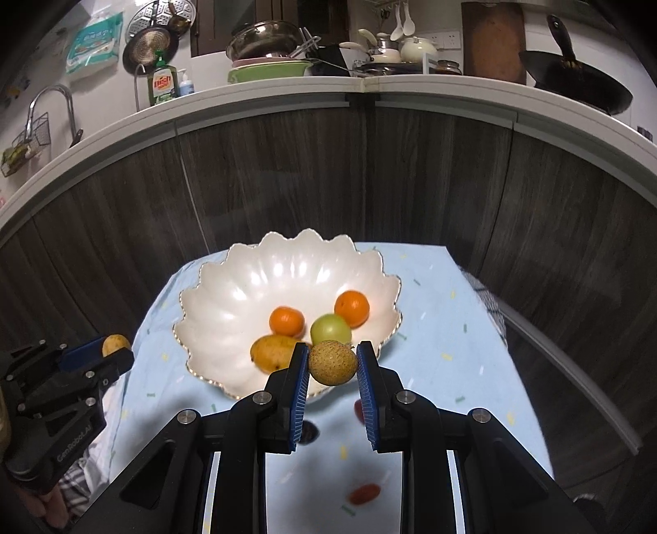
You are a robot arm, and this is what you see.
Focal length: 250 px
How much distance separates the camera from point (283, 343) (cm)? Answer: 27.1 cm or so.
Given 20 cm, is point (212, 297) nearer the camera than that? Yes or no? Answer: No.
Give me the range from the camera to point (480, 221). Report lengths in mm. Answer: I'd estimate 398 mm.
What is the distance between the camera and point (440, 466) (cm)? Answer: 4.4 cm.
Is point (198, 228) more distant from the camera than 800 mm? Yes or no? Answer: No.
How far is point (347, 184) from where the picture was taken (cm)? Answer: Looks like 63.3 cm.
